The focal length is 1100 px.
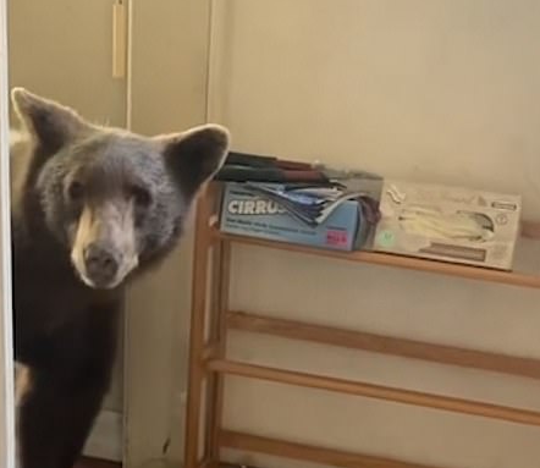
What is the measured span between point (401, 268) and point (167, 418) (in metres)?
0.65

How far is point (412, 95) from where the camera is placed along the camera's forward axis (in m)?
2.05

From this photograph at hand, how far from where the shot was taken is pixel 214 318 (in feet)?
7.34

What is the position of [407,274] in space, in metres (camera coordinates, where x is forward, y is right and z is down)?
(2.15, 0.27, 0.08)

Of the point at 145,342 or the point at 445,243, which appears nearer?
the point at 445,243

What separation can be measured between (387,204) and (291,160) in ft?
0.81

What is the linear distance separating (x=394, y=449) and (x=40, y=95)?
1.02 metres

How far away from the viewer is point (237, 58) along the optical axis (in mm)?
2105

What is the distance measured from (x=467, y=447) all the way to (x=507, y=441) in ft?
0.27

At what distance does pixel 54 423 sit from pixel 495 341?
34.0 inches

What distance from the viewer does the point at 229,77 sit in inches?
83.5

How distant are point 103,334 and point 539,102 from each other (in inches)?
36.3

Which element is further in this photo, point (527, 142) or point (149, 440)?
point (149, 440)

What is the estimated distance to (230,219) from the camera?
201 cm

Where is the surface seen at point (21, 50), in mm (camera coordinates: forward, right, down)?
(2180, -494, -364)

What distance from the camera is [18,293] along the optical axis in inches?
74.3

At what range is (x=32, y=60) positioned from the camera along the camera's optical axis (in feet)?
7.17

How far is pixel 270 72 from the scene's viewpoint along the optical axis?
2097mm

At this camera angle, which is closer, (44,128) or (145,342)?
(44,128)

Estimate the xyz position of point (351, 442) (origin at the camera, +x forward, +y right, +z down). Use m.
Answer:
(2.31, 0.17, 0.44)

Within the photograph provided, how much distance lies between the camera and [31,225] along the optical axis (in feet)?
6.07
